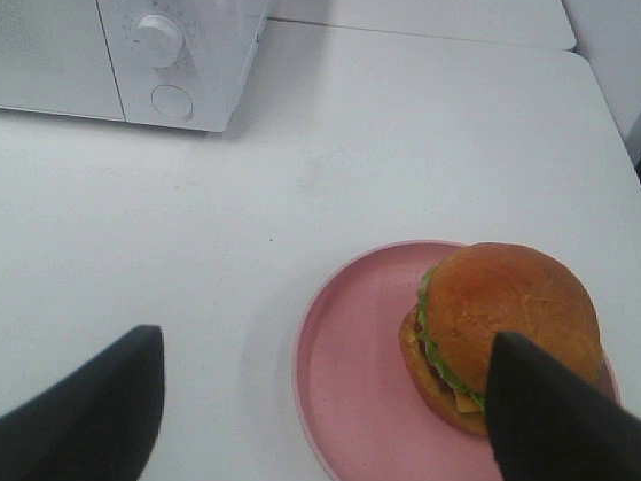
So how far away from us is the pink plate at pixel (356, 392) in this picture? 374 millimetres, roughly.
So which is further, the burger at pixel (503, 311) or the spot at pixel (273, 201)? My answer is the spot at pixel (273, 201).
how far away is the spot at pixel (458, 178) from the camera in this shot About 521 millimetres from the camera.
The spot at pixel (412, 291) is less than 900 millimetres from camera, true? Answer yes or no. Yes.
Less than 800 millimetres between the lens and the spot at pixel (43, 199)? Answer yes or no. Yes.
